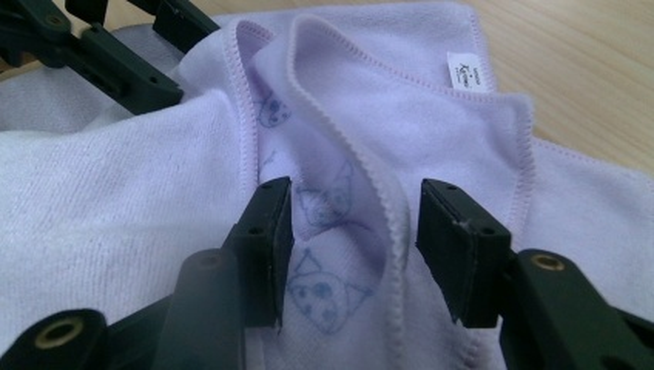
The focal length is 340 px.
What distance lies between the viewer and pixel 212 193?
11.6 centimetres

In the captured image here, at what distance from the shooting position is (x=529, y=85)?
0.18m

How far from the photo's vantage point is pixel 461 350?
94 millimetres

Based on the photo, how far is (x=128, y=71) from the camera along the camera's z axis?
0.14 meters

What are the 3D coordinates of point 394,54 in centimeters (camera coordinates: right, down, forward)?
(3.7, -7.1, 18.2)

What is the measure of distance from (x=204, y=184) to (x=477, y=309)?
0.298ft

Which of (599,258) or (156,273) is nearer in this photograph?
(156,273)

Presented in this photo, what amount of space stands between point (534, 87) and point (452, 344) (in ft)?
0.50

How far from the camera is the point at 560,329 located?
5.1cm

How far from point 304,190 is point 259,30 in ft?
0.26

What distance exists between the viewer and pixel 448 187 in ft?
0.31

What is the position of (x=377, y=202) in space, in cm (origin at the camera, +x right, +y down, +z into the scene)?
(1.4, 0.5, 9.6)

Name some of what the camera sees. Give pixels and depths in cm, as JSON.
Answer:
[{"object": "small white label", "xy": [466, 73], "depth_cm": 17.3}]

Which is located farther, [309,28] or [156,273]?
[309,28]

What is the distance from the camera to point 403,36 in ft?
0.61

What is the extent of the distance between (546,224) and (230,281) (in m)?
0.12

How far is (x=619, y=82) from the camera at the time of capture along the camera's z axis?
17.6 cm

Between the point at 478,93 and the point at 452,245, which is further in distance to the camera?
the point at 478,93
